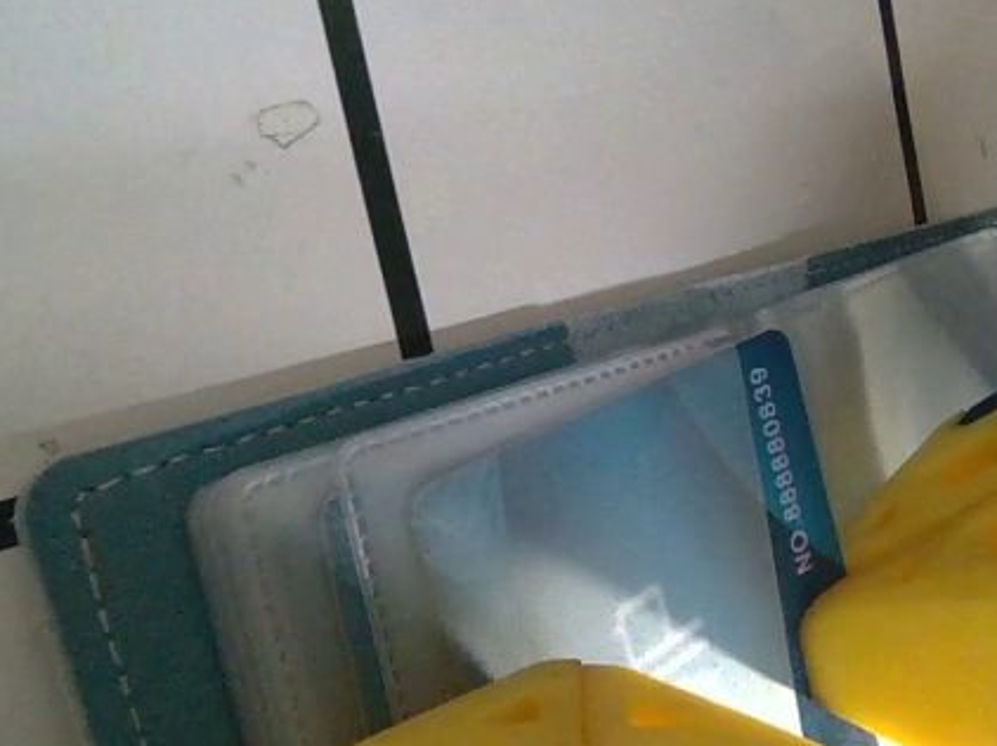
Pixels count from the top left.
> If columns are counted from the image's right edge, is the wallet located at (213, 681)'s column number minus the bright blue credit card located at (648, 534)'s negative or positive?
positive
> If this photo were flipped horizontally, which side of the wallet located at (213, 681) would the bright blue credit card located at (648, 534) appear on, right or left?
left
